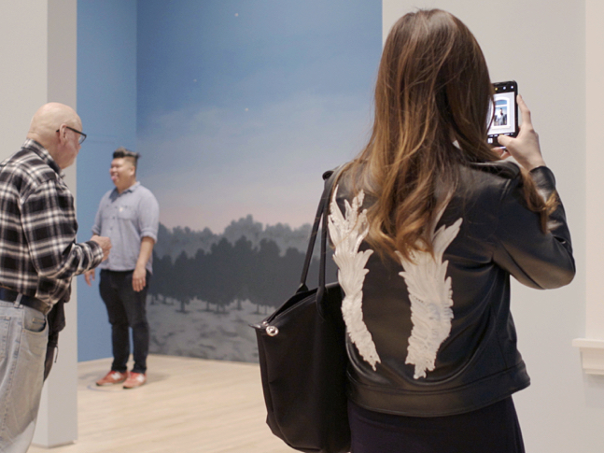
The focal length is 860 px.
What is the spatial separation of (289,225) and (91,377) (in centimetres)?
241

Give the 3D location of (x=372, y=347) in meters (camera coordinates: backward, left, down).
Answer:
(-1.60, -0.13, 0.23)

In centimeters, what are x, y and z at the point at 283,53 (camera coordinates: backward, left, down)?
(-870, 19, -175)

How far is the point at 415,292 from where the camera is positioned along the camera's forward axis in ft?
5.04

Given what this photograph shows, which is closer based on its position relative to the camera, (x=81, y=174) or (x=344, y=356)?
(x=344, y=356)

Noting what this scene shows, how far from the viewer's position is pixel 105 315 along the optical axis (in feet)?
30.1

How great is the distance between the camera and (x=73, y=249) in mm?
3188

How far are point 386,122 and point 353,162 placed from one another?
115mm

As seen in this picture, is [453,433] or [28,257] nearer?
[453,433]

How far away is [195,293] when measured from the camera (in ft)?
30.2

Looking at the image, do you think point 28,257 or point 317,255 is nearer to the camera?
point 28,257

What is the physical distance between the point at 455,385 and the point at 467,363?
0.04 m

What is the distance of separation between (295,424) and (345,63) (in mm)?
6927

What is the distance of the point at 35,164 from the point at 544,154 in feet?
6.79

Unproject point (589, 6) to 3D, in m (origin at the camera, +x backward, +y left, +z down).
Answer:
(-3.53, -1.17, -0.90)

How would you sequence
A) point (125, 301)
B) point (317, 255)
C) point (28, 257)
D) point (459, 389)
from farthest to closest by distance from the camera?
point (317, 255)
point (125, 301)
point (28, 257)
point (459, 389)

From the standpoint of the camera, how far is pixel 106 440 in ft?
17.8

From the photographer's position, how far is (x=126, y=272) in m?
7.48

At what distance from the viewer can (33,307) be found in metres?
3.22

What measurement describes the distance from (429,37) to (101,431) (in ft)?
15.5

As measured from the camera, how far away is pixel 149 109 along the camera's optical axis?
31.5ft

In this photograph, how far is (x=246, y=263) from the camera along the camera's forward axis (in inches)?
348

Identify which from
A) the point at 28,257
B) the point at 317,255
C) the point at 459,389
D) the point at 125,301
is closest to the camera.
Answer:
the point at 459,389
